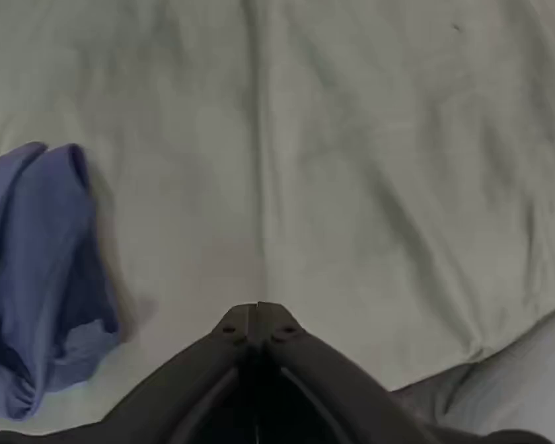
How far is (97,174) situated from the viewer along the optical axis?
0.225 meters

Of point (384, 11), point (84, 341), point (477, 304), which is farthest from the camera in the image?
point (384, 11)

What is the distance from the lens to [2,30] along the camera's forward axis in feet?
0.982

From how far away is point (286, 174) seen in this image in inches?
7.95

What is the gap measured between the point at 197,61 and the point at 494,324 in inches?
9.42

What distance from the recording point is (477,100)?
19.2 cm

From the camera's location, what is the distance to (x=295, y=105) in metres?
0.211

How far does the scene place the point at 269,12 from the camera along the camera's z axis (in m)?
0.233

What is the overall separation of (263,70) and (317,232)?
0.355 feet

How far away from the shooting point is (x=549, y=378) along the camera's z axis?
157 millimetres

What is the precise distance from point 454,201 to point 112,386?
0.696 feet

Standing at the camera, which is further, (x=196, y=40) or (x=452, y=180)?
(x=196, y=40)

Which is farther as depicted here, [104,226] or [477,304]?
[104,226]

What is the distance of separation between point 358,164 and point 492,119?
3.33 inches

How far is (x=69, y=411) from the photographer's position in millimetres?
193

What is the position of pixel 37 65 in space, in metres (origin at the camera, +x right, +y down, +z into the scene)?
(-0.214, -0.132, 0.268)

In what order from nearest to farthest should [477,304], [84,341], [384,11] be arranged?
[477,304], [84,341], [384,11]

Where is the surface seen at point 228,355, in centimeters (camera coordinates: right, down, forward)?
(-1.0, 3.0, 8.0)

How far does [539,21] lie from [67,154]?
1.129 ft

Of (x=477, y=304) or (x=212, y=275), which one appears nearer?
(x=477, y=304)

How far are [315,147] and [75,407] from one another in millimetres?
212

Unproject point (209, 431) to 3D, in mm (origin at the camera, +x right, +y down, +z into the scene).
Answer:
(-12, 42, 67)

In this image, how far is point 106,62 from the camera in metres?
0.250
